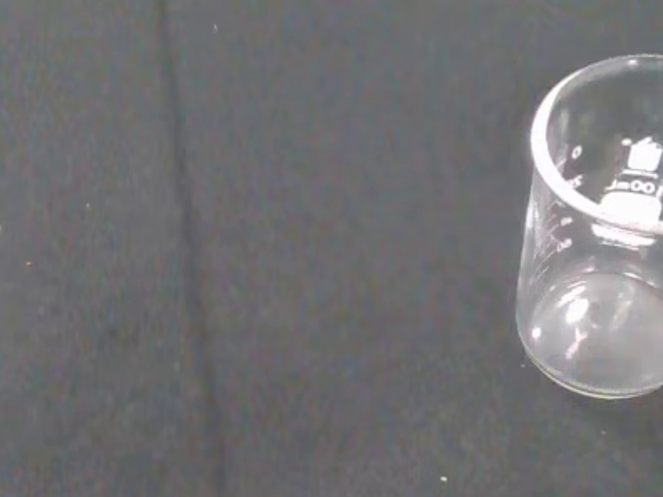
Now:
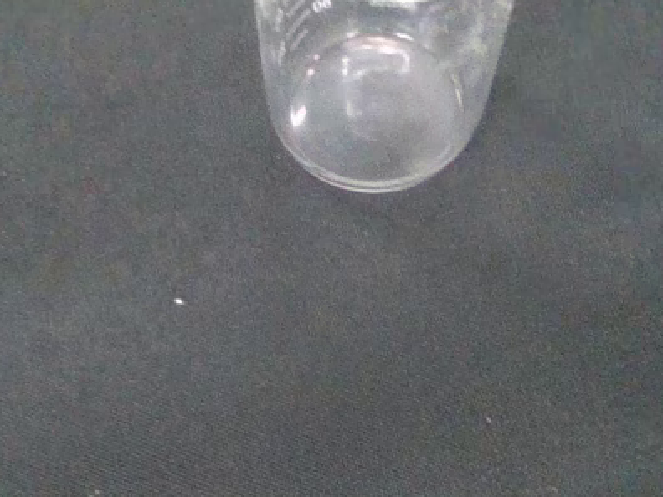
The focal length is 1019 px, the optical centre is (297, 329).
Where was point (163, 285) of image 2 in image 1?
[429, 465]
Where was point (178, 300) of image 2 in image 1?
[443, 478]
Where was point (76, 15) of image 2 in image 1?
[354, 251]
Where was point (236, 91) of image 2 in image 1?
[486, 313]
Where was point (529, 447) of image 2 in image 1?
out of view
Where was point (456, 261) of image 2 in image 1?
out of view
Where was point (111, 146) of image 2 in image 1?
[384, 352]
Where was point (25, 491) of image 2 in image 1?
out of view
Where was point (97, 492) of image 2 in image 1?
out of view
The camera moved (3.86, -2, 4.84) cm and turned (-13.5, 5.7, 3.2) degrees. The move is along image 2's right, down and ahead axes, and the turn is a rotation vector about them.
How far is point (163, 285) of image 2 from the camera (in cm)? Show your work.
In image 1: (429, 465)
Lens distortion: small
Corrected for the turn = (429, 465) rotated by (13.5, -5.7, -3.2) degrees = (327, 219)
Shift in x = 327 - 163 = 164 px
Pixels from centre = 327 - 297 = 30 px
Depth = (focal length * move right - pixels from centre * move ahead) / shift = (1019 * 3.86 - 30 * 4.84) / 164 = (3933.34 - 145.2) / 164 = 3788.14 / 164 = 23.1 cm
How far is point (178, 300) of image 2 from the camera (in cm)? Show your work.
In image 1: (443, 478)
Lens distortion: small
Corrected for the turn = (443, 478) rotated by (13.5, -5.7, -3.2) degrees = (341, 231)
Shift in x = 341 - 178 = 163 px
Pixels from centre = 341 - 297 = 44 px
Depth = (focal length * move right - pixels from centre * move ahead) / shift = (1019 * 3.86 - 44 * 4.84) / 163 = (3933.34 - 212.96) / 163 = 3720.38 / 163 = 22.8 cm
